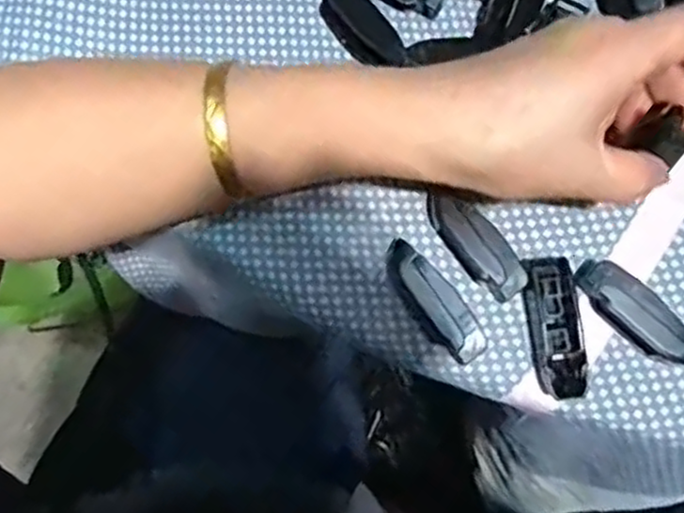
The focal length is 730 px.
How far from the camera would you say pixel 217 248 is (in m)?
0.31

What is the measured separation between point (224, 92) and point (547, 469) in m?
0.30

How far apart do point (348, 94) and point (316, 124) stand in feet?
0.05

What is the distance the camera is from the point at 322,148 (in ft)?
0.83

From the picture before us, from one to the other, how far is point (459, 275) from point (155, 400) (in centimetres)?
29.0

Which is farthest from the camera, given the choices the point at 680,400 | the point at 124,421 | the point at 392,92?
the point at 124,421

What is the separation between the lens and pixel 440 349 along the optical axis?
0.30 metres

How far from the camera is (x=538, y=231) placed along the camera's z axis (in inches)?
12.23

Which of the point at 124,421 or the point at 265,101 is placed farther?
the point at 124,421

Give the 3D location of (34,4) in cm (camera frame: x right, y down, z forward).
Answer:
(-14.1, -11.6, 33.2)

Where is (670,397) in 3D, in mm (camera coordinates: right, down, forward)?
(134, 57, 298)

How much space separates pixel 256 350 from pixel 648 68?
35.6 cm

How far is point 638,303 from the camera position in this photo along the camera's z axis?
0.29m

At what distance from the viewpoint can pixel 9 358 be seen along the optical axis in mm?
1125

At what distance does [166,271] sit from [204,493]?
15.0 centimetres

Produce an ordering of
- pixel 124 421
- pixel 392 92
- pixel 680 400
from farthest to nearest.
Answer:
1. pixel 124 421
2. pixel 680 400
3. pixel 392 92

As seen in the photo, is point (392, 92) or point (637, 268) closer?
point (392, 92)

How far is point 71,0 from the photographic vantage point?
0.33 metres

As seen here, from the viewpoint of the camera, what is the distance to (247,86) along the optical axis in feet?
0.86

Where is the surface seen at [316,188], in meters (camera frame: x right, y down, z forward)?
(-0.011, -0.030, 0.314)

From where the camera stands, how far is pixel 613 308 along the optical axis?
289mm

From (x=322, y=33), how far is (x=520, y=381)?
0.18m

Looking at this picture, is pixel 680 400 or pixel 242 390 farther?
pixel 242 390
